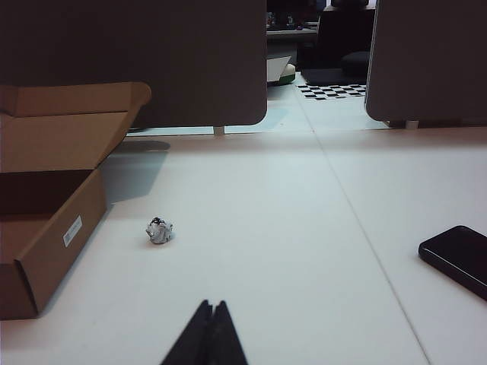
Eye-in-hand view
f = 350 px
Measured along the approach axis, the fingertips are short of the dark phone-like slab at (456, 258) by 0.19 metres.
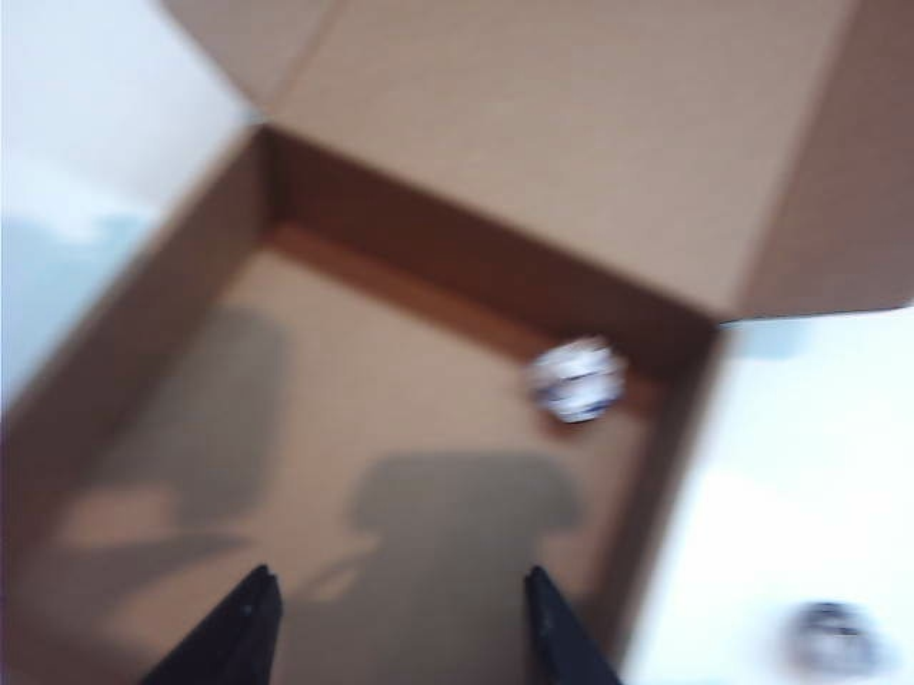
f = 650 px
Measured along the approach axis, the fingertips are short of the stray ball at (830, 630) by 0.09 metres.
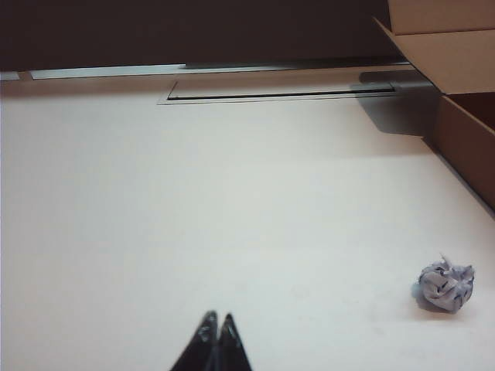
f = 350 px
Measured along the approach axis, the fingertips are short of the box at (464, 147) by 0.27 metres.
